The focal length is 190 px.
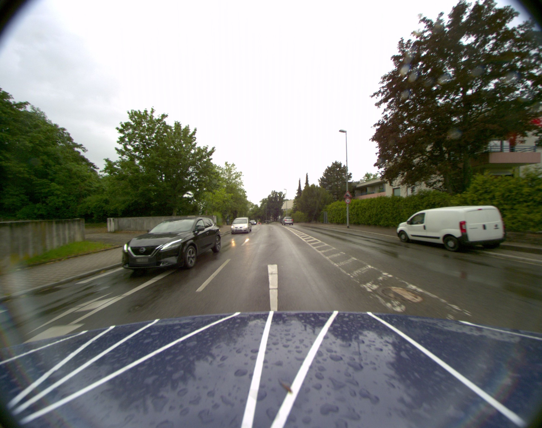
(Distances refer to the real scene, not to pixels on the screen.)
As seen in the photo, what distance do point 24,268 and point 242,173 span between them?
46171 millimetres

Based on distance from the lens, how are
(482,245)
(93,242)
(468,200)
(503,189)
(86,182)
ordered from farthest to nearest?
(86,182) > (93,242) > (468,200) > (503,189) > (482,245)

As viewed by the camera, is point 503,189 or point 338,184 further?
point 338,184

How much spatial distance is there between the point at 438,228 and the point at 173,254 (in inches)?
391

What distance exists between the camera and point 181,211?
2561 cm

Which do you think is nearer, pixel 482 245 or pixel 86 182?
pixel 482 245

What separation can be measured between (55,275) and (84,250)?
110 inches

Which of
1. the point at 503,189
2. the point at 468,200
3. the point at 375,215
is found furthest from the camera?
the point at 375,215

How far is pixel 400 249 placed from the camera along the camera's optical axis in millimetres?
10000

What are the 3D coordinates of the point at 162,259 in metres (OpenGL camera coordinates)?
(-2.90, -1.16, -5.05)

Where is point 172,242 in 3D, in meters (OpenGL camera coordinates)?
(-2.87, -0.75, -5.47)

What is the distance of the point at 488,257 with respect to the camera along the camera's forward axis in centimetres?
676

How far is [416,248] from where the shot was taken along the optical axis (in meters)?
8.98

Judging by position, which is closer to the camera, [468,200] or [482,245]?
[482,245]

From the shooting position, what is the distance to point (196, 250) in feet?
20.8

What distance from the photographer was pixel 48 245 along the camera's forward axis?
7368 millimetres

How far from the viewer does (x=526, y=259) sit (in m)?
6.12

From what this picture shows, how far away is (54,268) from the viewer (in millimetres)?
6519

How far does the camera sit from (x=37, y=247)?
22.4ft

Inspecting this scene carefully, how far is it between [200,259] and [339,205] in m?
23.1

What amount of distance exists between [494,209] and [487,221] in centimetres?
59

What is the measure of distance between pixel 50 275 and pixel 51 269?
79 cm

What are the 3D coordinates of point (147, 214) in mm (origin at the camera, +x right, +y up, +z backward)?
(-15990, 210, -24378)
